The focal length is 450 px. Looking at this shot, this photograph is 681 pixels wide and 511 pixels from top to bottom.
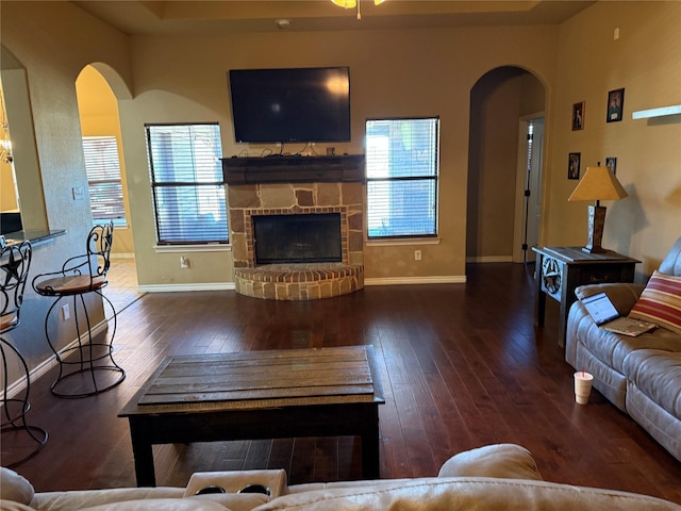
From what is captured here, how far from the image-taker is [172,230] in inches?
218

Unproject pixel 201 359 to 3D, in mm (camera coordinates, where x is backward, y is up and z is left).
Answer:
(-2473, -567, 759)

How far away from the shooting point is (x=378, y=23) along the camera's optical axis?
15.9ft

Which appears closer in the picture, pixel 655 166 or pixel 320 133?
pixel 655 166

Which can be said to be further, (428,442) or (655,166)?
(655,166)

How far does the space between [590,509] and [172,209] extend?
5441 millimetres

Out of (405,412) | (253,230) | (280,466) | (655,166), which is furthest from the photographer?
(253,230)

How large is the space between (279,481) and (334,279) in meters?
3.92

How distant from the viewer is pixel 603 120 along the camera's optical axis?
13.9 feet

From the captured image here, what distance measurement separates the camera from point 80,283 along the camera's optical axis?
10.3 ft

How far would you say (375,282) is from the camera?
5.59 m

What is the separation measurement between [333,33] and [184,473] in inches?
179

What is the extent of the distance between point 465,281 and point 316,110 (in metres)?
2.72

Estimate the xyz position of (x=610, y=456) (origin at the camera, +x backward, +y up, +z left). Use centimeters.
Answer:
(-225, -100, -134)

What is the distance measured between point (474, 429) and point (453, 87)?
13.0ft

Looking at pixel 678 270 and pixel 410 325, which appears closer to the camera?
pixel 678 270

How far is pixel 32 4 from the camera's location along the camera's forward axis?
339cm

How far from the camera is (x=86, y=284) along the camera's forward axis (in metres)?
3.11

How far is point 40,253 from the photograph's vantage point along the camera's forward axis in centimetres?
343

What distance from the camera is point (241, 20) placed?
459cm

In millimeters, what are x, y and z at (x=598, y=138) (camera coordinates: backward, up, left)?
(-4340, 1118, -2475)

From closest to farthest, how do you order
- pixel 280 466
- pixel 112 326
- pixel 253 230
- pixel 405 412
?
pixel 280 466, pixel 405 412, pixel 112 326, pixel 253 230

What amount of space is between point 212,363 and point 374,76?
12.9 ft
